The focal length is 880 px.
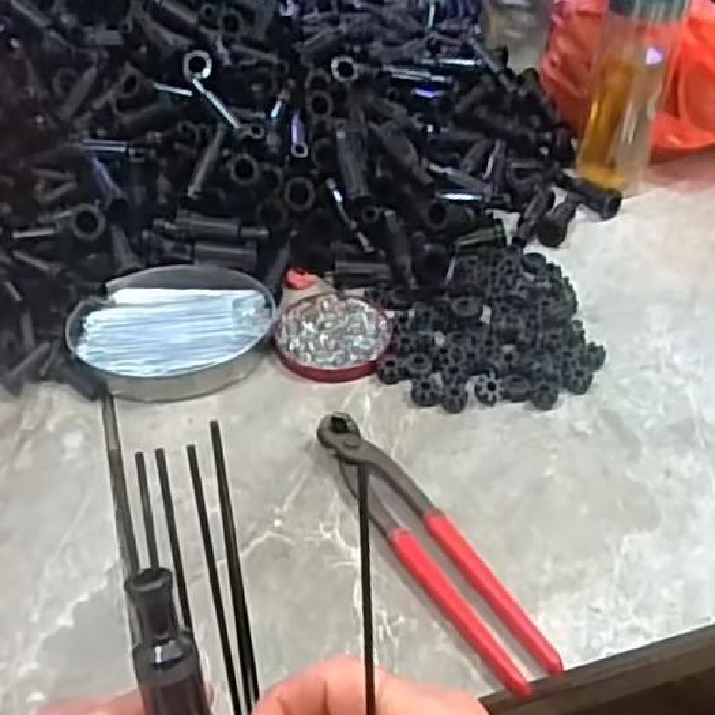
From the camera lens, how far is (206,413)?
57.0cm

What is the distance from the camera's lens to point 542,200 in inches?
28.75

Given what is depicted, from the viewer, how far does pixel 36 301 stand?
609 millimetres

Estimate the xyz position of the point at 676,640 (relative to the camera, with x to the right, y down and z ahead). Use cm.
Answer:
(17.3, 15.4, 46.5)

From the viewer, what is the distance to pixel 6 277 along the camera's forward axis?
61.8cm

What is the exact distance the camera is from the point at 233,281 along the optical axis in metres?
0.637

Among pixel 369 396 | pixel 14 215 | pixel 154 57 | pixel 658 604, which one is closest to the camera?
pixel 658 604

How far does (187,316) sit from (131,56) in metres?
0.243

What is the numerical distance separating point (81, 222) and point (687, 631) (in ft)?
1.533

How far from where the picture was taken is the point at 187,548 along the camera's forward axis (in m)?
0.493

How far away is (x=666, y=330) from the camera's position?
633 millimetres

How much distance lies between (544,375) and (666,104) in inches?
12.93

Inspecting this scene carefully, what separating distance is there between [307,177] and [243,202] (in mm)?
54

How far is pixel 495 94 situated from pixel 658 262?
0.713 feet

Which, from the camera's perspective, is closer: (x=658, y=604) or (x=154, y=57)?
(x=658, y=604)

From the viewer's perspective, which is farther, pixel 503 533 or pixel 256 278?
pixel 256 278

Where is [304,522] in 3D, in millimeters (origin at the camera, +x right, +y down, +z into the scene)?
(-31, 96, 508)

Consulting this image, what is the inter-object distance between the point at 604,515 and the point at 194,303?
12.37 inches

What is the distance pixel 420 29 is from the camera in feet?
2.829

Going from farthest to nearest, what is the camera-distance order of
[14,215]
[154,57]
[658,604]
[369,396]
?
[154,57]
[14,215]
[369,396]
[658,604]

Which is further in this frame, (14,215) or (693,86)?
(693,86)

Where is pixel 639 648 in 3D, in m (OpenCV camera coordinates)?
(0.149, 0.154, 0.454)

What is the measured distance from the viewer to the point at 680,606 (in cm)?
47.0
